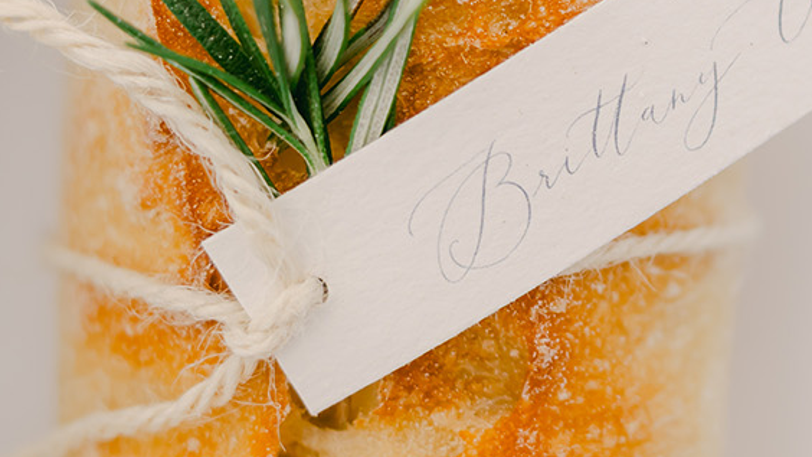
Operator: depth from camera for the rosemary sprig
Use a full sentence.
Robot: The z-distance from the camera to the rosemary sprig is 198 mm.
